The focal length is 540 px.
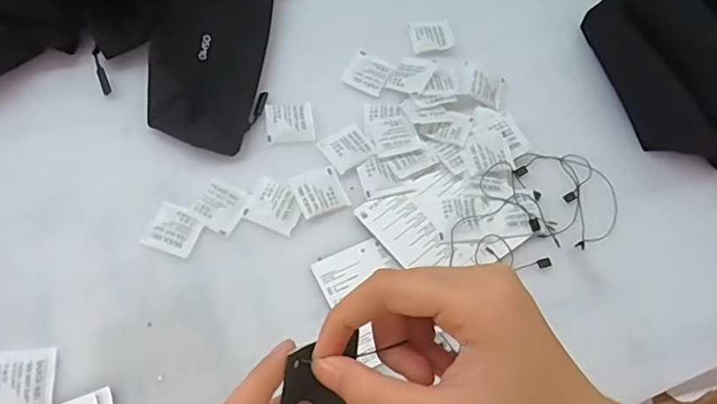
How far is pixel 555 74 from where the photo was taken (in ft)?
1.784

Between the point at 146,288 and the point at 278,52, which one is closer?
the point at 146,288

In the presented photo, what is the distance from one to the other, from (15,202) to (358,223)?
274 millimetres

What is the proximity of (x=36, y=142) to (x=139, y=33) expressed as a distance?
5.29 inches

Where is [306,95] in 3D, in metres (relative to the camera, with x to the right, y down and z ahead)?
(-0.047, -0.096, 0.489)

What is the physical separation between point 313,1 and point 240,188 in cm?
22.0

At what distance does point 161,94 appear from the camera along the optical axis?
1.503 feet

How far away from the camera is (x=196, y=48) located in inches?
19.11

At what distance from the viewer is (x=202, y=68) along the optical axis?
481 mm

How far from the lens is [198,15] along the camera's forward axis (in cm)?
49.3

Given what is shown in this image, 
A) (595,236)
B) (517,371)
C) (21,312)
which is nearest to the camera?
(517,371)

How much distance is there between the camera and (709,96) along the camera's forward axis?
45.3 cm

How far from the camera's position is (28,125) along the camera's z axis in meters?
0.460

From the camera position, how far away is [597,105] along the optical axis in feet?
1.685

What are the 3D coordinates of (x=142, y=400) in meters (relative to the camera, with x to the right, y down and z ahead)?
(-0.148, 0.135, 0.369)

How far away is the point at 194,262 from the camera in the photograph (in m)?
0.415

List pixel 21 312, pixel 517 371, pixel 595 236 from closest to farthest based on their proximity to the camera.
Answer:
pixel 517 371 → pixel 21 312 → pixel 595 236

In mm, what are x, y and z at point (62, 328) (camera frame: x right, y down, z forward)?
(-212, 91, 386)

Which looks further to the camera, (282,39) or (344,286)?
(282,39)

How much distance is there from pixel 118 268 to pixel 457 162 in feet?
0.939

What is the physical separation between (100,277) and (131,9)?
0.246 m

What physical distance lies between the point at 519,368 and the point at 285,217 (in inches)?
10.75

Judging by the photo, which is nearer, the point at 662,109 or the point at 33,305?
the point at 33,305
